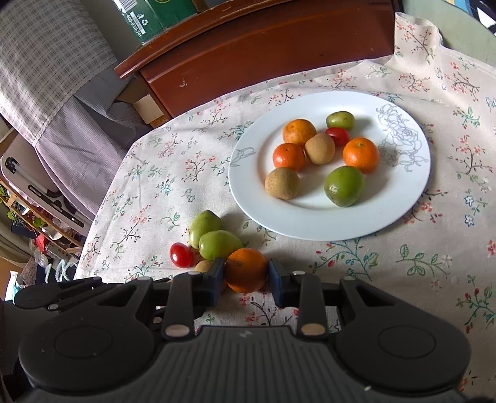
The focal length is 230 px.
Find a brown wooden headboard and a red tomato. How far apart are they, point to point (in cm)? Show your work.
Brown wooden headboard: pixel (263, 53), depth ≈ 29.3 cm
Red tomato: pixel (180, 255), depth ≈ 20.2 cm
Difference across the image ≈ 29.2 cm
Depth difference = 29.3 − 20.2 = 9.1 cm
Straight-line distance = √(difference across the image² + depth difference²) = √(29.2² + 9.1²) = 30.6 cm
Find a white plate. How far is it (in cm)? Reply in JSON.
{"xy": [310, 223], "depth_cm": 17.2}
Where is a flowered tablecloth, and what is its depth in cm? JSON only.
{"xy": [403, 263], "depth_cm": 13.0}
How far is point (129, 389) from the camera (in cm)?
3.3
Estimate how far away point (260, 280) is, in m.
0.136
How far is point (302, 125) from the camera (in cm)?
20.8
